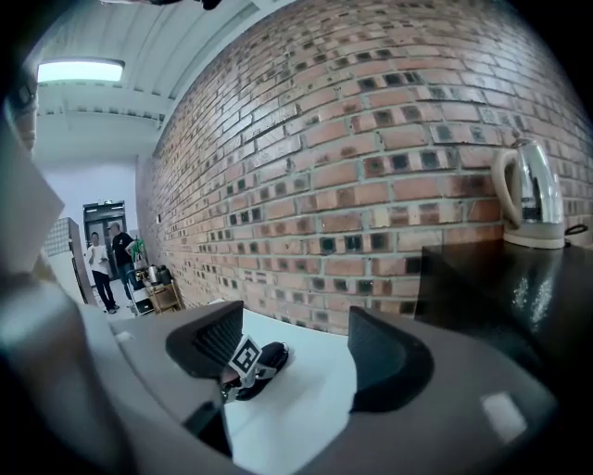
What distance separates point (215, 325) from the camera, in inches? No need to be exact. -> Around 2 in.
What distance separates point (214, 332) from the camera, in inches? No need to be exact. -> Around 2 in.
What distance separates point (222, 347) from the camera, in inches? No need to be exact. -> Around 2 in.
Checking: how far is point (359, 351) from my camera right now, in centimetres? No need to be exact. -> I'd say 7 cm.
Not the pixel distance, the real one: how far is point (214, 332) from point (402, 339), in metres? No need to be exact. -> approx 0.08 m
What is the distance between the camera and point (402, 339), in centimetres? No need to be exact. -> It's about 4 cm away.
